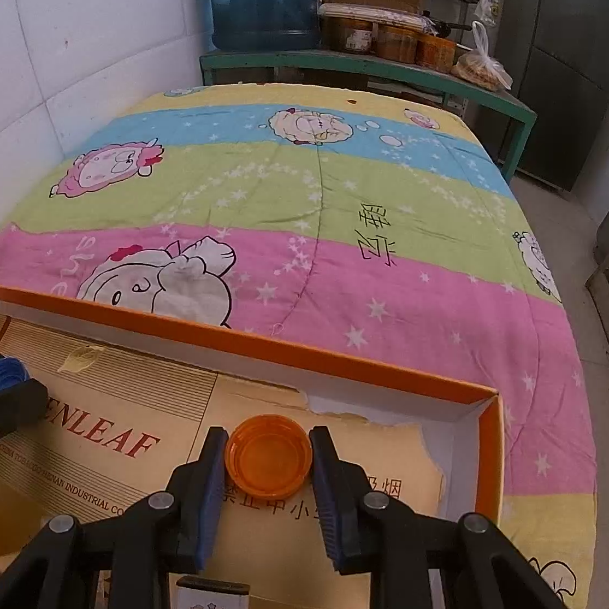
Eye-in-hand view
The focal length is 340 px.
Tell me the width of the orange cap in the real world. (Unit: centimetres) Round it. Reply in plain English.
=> It measures about 3cm.
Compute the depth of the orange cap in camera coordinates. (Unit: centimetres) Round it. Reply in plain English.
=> I'd estimate 12cm.
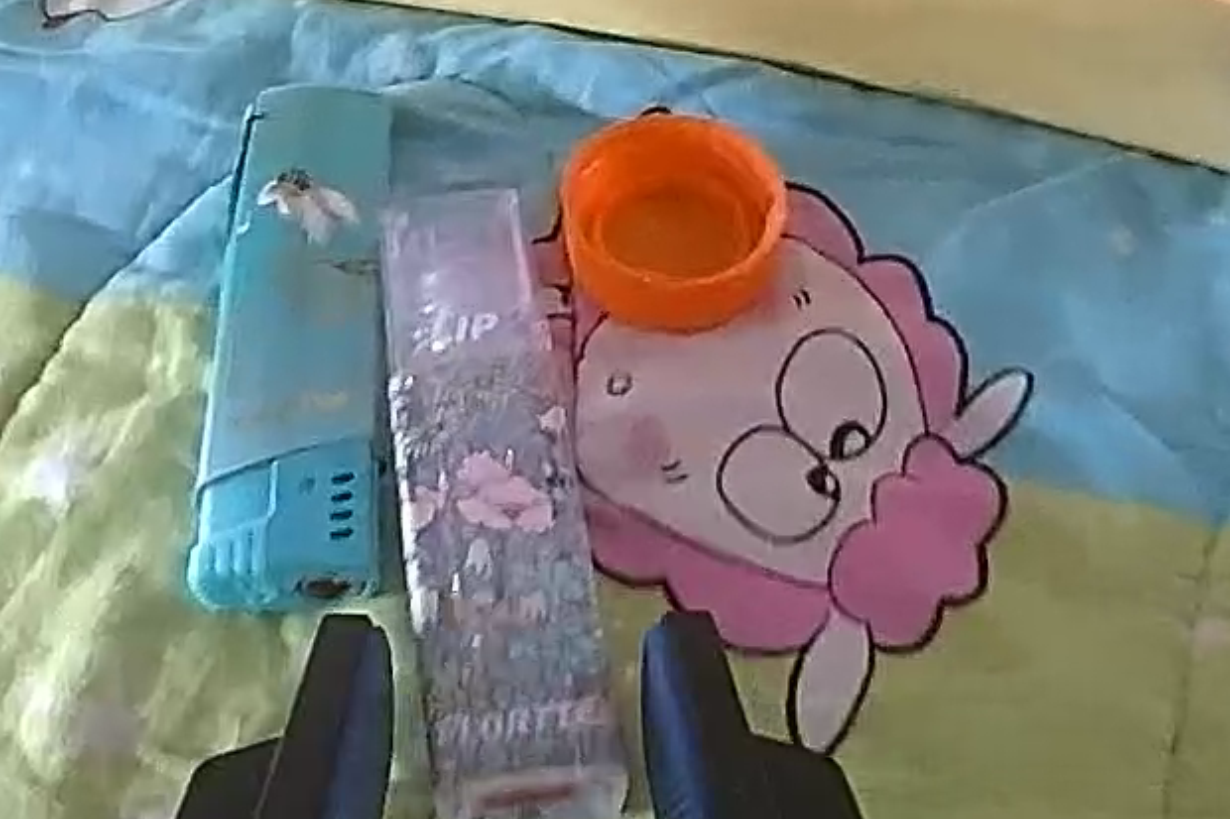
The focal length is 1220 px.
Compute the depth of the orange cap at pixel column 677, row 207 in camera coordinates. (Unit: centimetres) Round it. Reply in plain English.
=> I'd estimate 17cm.
